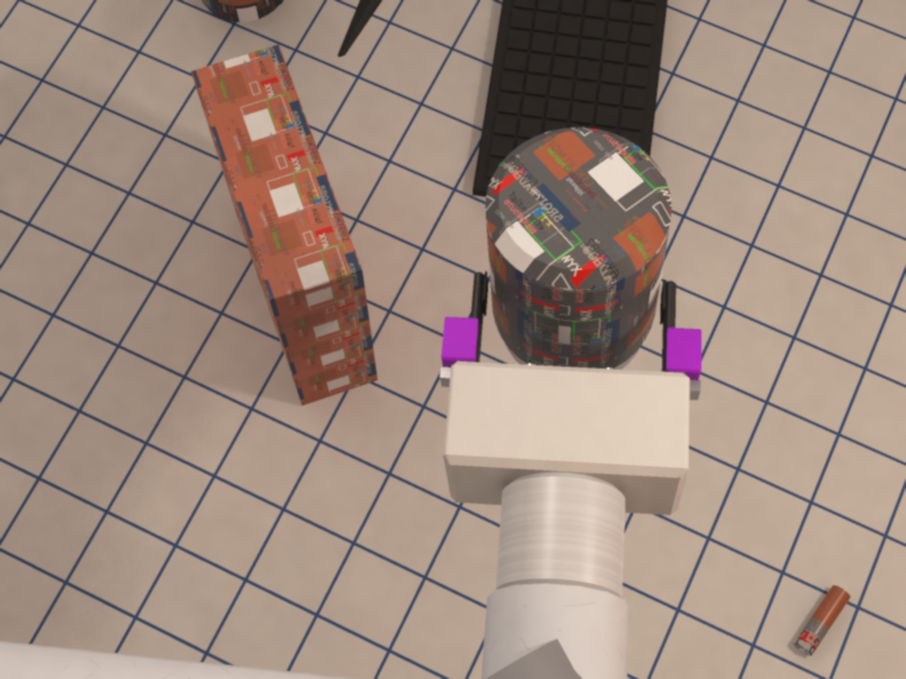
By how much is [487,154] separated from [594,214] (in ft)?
1.615

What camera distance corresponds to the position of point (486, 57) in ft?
3.745

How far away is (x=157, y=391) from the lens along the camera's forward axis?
1044 millimetres

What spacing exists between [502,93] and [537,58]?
41mm

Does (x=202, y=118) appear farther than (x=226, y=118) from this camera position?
Yes

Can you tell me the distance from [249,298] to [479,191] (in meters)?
0.190

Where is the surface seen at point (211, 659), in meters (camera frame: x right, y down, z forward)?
(-0.163, 0.217, 0.978)

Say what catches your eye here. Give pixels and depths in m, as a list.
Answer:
- jar (576, 248): 0.606 m
- battery (822, 620): 0.974 m

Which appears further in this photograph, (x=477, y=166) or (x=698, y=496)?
(x=477, y=166)

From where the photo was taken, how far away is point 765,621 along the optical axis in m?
0.988

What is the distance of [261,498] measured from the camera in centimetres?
101.7

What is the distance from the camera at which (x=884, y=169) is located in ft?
3.637

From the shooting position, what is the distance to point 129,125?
1.119 meters

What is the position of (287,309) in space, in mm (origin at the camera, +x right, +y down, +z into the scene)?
(-100, -18, 870)

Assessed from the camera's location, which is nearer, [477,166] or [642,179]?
[642,179]

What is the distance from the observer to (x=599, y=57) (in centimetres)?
112.2

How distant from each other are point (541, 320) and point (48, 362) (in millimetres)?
530

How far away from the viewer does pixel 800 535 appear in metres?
1.009
